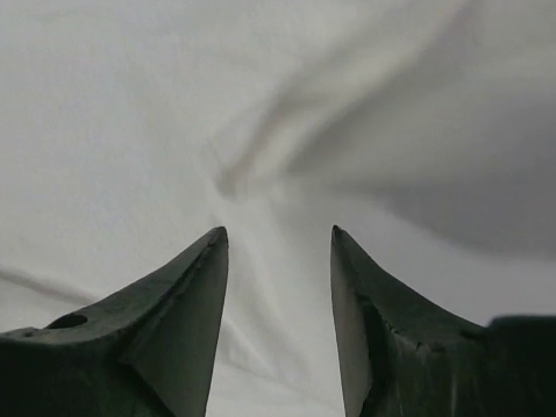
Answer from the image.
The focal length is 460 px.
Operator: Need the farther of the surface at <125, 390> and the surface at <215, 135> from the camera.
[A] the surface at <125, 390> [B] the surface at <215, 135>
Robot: B
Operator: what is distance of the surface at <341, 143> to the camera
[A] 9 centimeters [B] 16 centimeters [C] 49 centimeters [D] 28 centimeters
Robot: B
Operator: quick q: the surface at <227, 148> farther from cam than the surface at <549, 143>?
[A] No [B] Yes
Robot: B
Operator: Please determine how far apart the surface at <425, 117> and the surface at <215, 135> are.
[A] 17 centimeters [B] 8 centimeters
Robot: B
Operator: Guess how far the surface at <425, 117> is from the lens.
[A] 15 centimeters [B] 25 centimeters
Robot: A
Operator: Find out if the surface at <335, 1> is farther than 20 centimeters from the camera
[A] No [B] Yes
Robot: A
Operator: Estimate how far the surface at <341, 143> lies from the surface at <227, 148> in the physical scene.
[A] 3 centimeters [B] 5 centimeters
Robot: B
